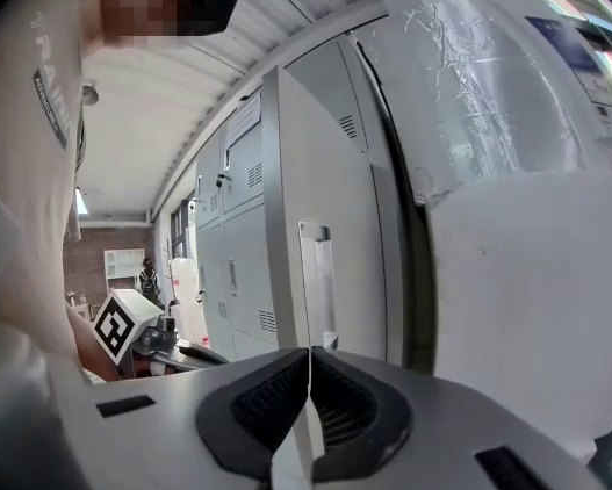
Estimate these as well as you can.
The depth of the spot at pixel (163, 233) is 124.4 inches.
Taking depth into account, the spot at pixel (222, 250) and the spot at pixel (398, 249) are 23.7 inches apart.
The distance from the camera to the spot at pixel (450, 165) comes out to 9.1 inches.
Between the spot at pixel (398, 249) and the spot at pixel (222, 250), the object deeper in the scene is the spot at pixel (222, 250).
Measured from the camera, the spot at pixel (162, 236) is 123.6 inches away.
